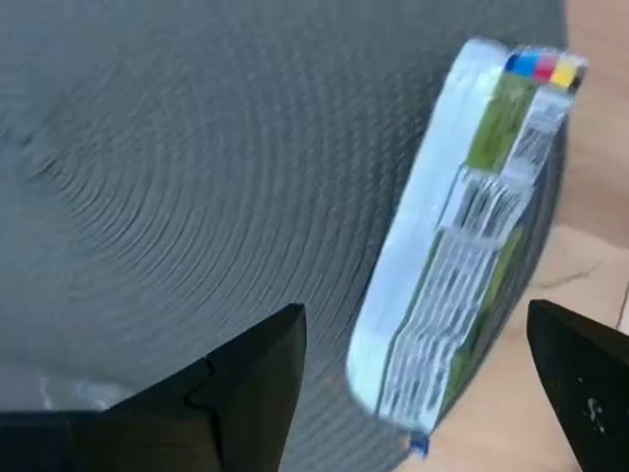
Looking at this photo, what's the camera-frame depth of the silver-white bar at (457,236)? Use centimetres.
12.5 cm
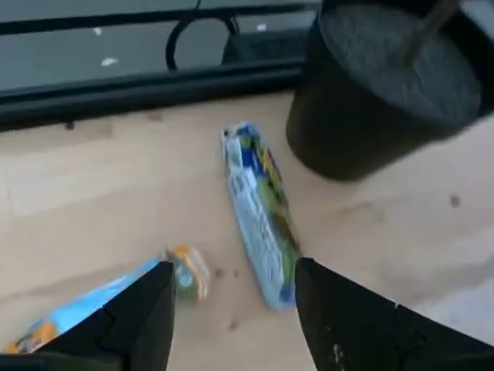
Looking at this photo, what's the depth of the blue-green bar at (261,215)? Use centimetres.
23.6 cm
